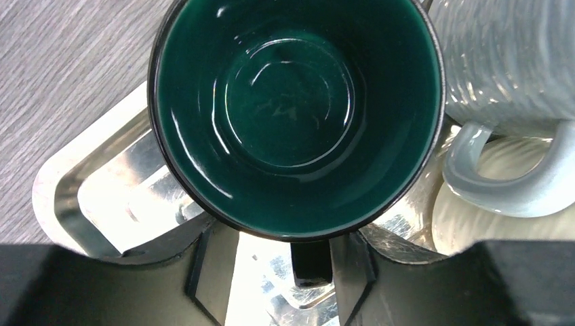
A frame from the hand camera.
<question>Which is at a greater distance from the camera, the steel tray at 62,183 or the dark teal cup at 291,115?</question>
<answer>The steel tray.</answer>
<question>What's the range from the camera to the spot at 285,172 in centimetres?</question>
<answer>Around 12.0 cm.</answer>
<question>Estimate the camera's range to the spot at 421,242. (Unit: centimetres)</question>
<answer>Around 18.9 cm.</answer>
